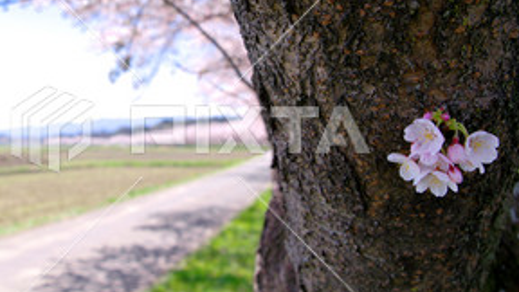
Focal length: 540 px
**Does the cherry blossom cluster at (x=442, y=154) measure wider than 0.1 m across?
(a) No
(b) Yes**
(a) No

**I'd like the distance from the camera to the cherry blossom cluster at (x=442, y=154).
(a) 0.424 m
(b) 0.899 m**
(a) 0.424 m

